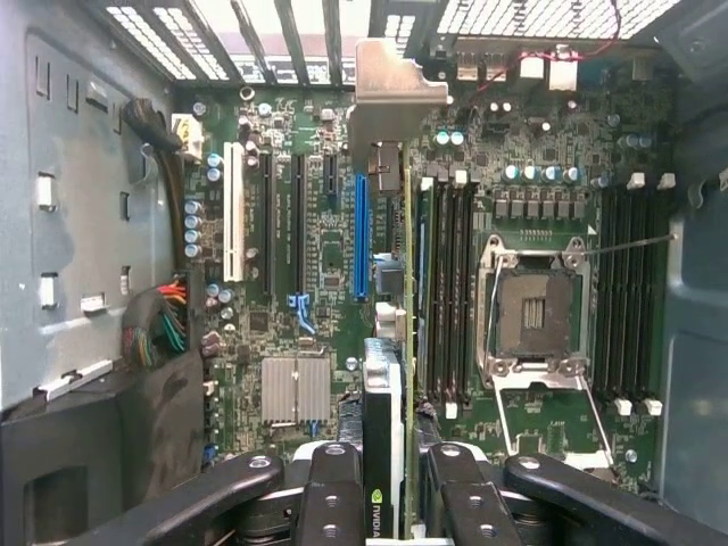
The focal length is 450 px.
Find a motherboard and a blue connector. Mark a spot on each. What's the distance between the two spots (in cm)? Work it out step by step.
Motherboard: at (535, 179), depth ≈ 29.4 cm
Blue connector: at (357, 192), depth ≈ 28.7 cm
Difference in the image plane ≈ 11.7 cm
Depth difference = 29.4 - 28.7 = 0.7 cm
Total distance = √(difference in the image plane² + depth difference²) = √(11.7² + 0.7²) = 11.7 cm
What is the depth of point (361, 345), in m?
0.298
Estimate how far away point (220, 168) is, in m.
0.285
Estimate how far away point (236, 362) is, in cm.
29.6
